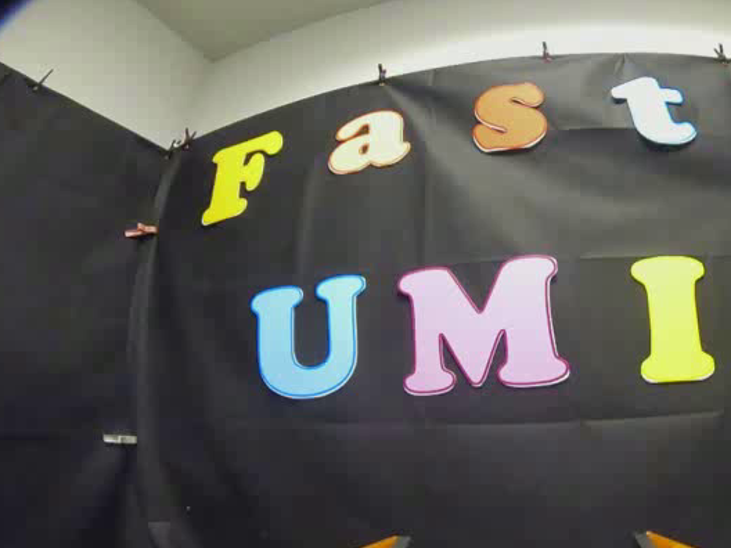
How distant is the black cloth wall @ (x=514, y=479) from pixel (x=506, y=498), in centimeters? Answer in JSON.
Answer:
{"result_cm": 5.1}
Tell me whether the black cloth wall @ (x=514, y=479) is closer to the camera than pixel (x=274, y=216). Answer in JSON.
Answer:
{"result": true}
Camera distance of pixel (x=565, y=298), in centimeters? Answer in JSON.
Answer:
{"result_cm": 87.7}
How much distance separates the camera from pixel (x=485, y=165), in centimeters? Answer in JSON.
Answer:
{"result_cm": 111.4}
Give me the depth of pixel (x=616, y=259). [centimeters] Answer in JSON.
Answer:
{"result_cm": 86.5}
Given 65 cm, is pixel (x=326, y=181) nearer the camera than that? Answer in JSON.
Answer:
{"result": false}
